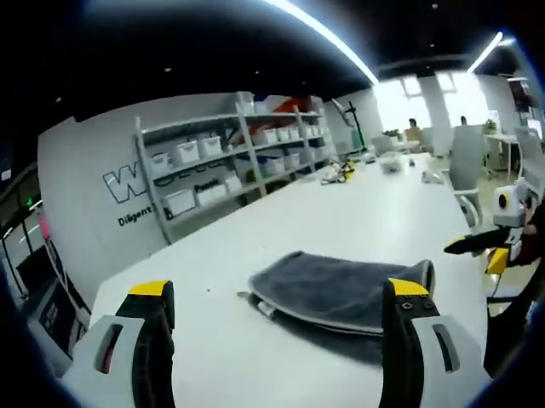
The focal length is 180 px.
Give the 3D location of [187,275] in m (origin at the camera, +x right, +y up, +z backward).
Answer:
(-0.287, -0.237, -0.508)

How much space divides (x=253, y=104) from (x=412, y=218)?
300.2 centimetres

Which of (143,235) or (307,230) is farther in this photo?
(143,235)

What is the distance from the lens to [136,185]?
1.955m

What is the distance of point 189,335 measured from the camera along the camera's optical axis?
26.3 cm

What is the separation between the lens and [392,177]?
34.56 inches

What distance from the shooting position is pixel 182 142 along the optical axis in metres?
2.424

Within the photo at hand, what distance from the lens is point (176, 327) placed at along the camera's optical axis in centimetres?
28.5

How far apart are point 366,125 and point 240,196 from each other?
458.1 centimetres

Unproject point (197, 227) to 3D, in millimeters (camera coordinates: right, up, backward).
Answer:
(-1169, -361, -2534)

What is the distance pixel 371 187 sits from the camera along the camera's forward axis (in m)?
0.834

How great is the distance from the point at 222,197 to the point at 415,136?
4.085 meters

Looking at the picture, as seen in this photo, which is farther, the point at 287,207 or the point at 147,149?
the point at 147,149

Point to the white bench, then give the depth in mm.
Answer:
(358, 213), 602 mm

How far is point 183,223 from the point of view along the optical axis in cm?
236.9

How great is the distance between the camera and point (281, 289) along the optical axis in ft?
1.010

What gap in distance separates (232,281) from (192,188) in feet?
8.216

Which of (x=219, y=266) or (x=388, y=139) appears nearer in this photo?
(x=219, y=266)
